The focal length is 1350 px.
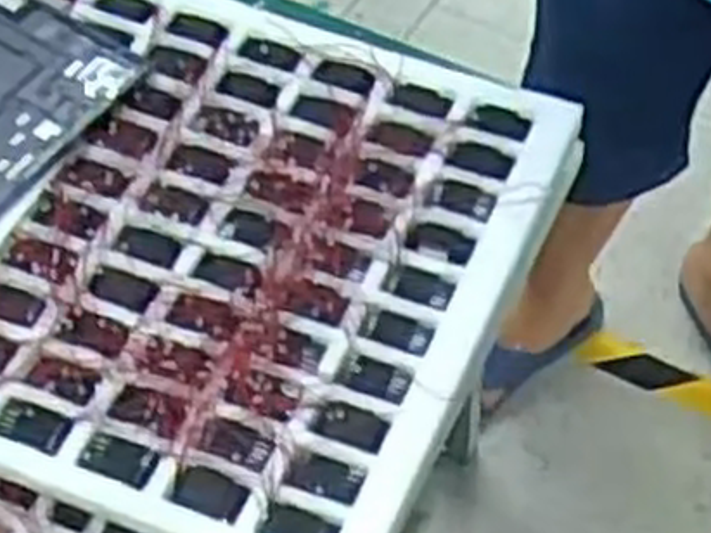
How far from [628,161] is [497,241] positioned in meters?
0.263

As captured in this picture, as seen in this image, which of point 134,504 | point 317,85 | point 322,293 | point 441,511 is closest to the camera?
point 134,504

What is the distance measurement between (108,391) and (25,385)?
48 mm

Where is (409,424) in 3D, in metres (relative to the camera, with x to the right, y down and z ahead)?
(0.031, 0.090, 0.766)

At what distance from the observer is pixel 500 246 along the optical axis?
82.6cm

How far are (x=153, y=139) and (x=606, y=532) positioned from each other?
0.685 metres

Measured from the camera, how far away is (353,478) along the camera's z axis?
751 mm

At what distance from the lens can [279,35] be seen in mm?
954

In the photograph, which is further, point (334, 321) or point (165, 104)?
point (165, 104)

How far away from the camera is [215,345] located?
0.804 meters

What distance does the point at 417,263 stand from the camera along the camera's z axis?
2.763 ft

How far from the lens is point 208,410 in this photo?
0.775 m

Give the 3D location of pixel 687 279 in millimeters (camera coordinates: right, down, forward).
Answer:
(367, 14, 1477)

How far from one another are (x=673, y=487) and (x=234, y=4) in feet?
2.298

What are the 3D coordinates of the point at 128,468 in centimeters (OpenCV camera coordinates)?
(-12.7, 11.3, 76.1)

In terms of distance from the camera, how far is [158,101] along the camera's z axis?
0.924 meters

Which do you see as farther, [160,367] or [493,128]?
[493,128]

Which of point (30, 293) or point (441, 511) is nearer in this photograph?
point (30, 293)

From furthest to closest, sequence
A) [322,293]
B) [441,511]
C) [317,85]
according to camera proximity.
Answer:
[441,511] > [317,85] > [322,293]

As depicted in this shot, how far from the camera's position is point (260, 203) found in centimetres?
86.6

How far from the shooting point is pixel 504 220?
0.840m

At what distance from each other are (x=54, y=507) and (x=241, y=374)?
130 millimetres

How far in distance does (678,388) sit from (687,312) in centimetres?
9.6
